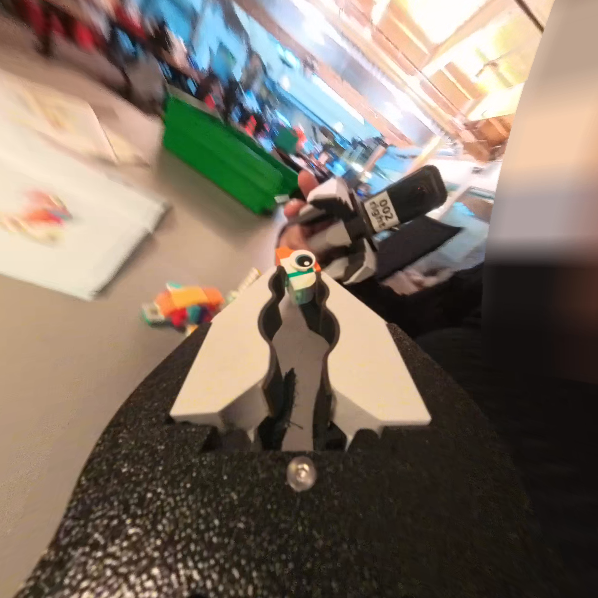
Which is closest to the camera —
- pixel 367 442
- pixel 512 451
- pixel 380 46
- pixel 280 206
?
pixel 367 442

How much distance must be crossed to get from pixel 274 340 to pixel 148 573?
0.241 meters

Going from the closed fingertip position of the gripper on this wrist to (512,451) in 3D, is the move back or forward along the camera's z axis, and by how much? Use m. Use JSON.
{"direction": "forward", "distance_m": 0.023}

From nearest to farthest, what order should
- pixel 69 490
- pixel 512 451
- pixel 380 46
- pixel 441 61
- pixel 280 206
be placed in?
pixel 69 490
pixel 512 451
pixel 280 206
pixel 441 61
pixel 380 46

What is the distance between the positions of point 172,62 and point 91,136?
14.173ft

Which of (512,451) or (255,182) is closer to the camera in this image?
(512,451)

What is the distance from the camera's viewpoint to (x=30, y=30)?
10.972ft

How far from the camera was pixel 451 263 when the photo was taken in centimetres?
468.1

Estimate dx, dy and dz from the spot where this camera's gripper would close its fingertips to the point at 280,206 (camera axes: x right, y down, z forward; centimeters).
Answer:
(-5.5, -26.0, 59.2)

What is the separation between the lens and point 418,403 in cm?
6.7

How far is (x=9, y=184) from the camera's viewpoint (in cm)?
20.9

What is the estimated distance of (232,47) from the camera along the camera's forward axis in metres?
4.915

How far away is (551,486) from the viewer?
15.5 cm

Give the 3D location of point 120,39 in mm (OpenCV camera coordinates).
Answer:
(-2826, -4095, 3963)

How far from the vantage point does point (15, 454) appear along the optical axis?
0.113 metres

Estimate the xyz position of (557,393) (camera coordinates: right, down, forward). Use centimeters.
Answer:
(19.4, 7.1, 18.8)

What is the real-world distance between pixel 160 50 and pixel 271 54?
8.525ft

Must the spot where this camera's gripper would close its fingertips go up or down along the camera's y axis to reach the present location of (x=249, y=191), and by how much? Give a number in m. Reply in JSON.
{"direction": "up", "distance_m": 0.217}

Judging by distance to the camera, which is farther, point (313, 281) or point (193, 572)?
point (313, 281)

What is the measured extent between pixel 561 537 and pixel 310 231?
28.9 cm

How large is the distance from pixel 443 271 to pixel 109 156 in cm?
509.7

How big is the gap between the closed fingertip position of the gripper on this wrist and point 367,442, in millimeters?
107

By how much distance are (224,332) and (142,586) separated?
0.201 ft

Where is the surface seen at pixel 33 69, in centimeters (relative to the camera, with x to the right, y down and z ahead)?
(-48.1, -41.7, 45.5)

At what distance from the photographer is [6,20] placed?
3109 millimetres

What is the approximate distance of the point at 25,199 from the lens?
0.684ft

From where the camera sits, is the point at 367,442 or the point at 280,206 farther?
the point at 280,206
